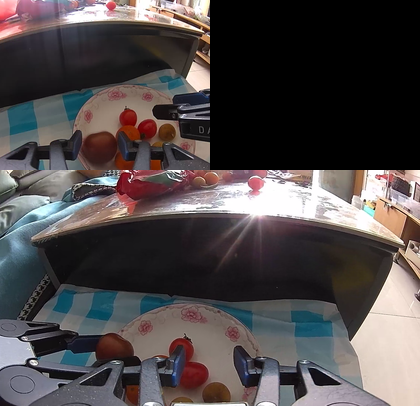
### What's the depth of the cloth at (20, 121) in this frame in inches? Number only.
8.0

### Looking at this photo, would you say the spot at pixel (173, 10) is nearer to the camera than the yellow-brown fruit at (167, 131)?
Nope.

### The white flowered plate at (107, 99) is how far from the camera in inches? Number only.
9.3

### Guess how far the spot at pixel (22, 57) is from the lens. Use inches. Number only.
7.1

### Now determine: the spot at pixel (199, 56) or the dark brown-red fruit at (100, 150), which is farther from the camera?
spot at pixel (199, 56)

### What's the z-distance of the spot at pixel (178, 111) from the camera in inches? Number only.
4.8

